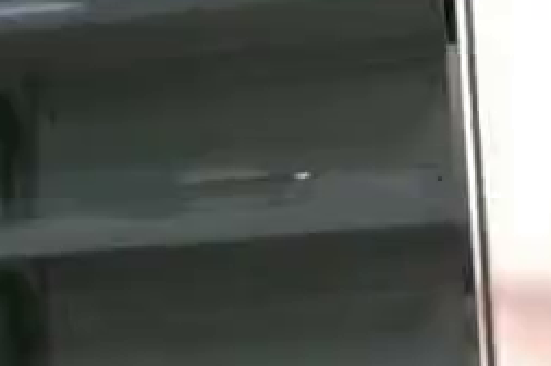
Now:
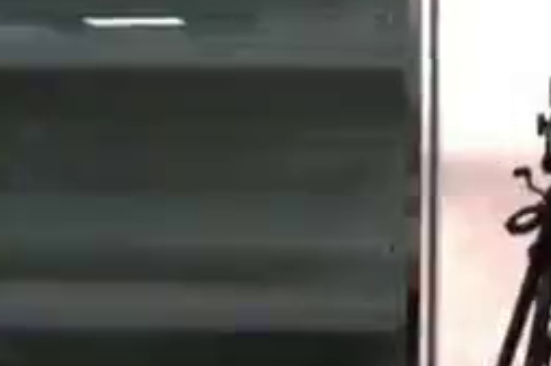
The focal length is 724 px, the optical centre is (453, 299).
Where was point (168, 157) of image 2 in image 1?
[239, 309]
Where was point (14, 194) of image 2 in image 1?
[99, 353]
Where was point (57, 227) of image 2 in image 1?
out of view
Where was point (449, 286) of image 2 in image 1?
out of view
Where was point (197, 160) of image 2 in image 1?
[265, 309]
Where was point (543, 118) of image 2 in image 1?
out of view
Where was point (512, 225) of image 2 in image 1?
out of view
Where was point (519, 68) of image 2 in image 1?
out of view
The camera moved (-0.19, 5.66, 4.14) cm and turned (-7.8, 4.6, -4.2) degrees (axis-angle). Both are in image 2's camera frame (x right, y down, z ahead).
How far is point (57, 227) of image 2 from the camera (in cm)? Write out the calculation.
Match in image 1: out of view, so can't triangulate
Depth ≈ 135.9 cm
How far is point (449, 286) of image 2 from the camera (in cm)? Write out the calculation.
Match in image 1: out of view, so can't triangulate
Depth ≈ 142.8 cm
